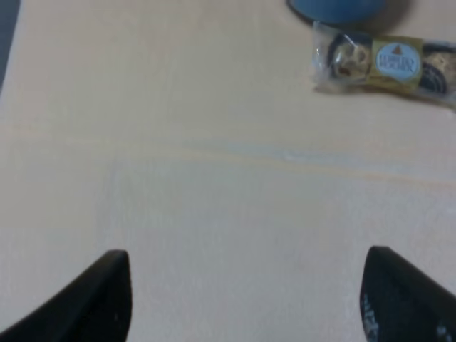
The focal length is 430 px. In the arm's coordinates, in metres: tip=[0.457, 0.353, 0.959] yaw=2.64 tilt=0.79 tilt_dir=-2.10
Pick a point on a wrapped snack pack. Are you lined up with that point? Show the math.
Wrapped snack pack: at (388, 62)
Spot straight below the gripper: (229, 321)
Error right in the image: about 0.110 m
Error up in the image: about 0.168 m
Image right, in the arm's axes = (cos(yaw), sin(yaw)) = (cos(2.64), sin(2.64)) = (-0.877, 0.481)
Image up, in the arm's axes = (-sin(yaw), cos(yaw)) = (-0.481, -0.877)
Move = error right * image right + error up * image up = 0.110 * (-0.877, 0.481) + 0.168 * (-0.481, -0.877) = (-0.177, -0.094) m
Target = tip + move = (0.457, 0.353) + (-0.177, -0.094) = (0.280, 0.259) m
Distance to move = sqrt((-0.177)^2 + (-0.094)^2) = 0.200 m
Lined up (within 0.02 m)? 0.200 >= 0.02, so no
